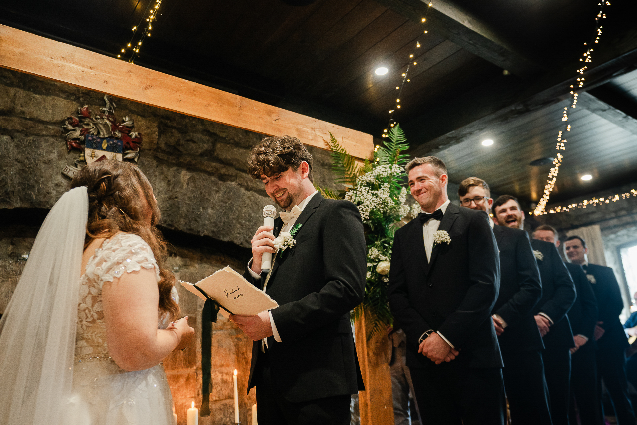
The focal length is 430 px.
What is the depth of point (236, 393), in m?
2.285
